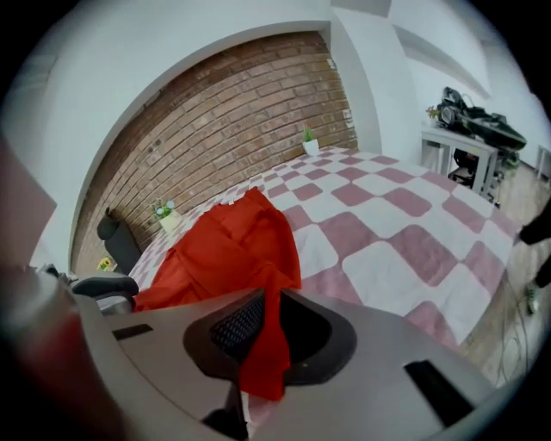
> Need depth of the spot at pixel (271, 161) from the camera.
0.673 m
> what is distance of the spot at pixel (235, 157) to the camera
0.636 m
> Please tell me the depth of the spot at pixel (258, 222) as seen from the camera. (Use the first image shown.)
0.281 m
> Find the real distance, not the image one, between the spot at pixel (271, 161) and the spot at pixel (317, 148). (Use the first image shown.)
0.251 m
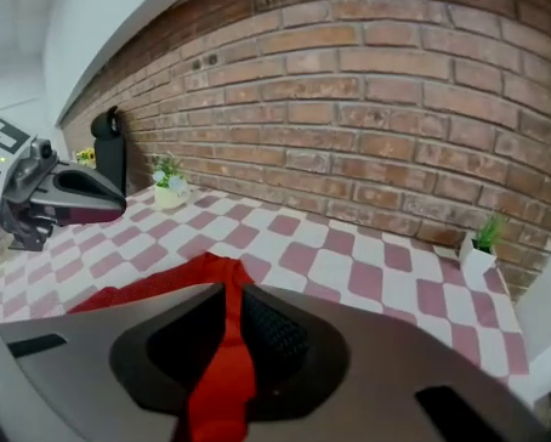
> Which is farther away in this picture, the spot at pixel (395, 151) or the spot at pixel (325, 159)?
the spot at pixel (325, 159)
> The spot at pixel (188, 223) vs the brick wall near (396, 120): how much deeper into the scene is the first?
0.135 m
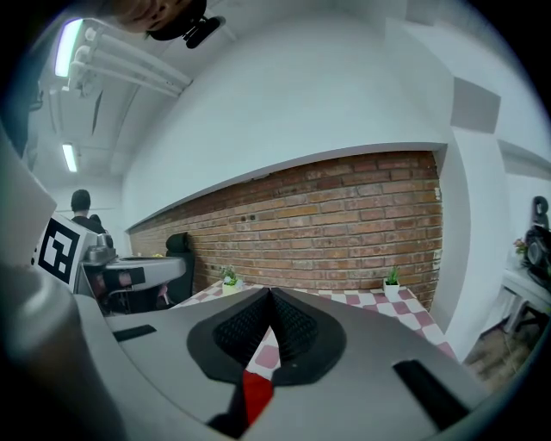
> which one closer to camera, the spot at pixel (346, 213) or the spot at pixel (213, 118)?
the spot at pixel (346, 213)
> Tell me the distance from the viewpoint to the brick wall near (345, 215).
0.583 m
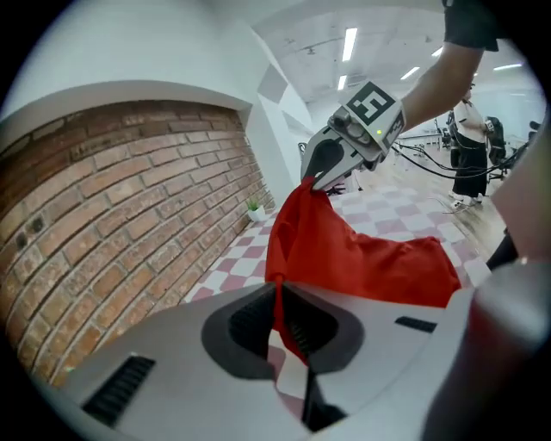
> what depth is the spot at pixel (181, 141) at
0.415 m
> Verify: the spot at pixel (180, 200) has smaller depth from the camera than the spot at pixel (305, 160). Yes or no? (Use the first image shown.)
no
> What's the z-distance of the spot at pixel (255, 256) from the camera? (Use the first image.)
0.206 m
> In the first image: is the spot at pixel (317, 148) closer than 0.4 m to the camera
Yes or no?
no
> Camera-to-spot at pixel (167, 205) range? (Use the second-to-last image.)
1.009 m
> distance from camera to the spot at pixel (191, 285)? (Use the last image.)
0.387 m
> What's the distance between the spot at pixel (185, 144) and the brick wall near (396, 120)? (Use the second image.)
0.667 m
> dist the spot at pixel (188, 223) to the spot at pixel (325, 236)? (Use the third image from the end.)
0.358 m
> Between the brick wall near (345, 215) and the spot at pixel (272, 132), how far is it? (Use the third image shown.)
0.539 m
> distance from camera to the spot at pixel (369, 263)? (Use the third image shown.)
0.543 m
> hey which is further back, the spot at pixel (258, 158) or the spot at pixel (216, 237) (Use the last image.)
the spot at pixel (258, 158)
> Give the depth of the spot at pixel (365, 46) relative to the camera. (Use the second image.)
0.270 m
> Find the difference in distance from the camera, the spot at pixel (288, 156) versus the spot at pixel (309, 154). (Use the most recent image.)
0.672 m
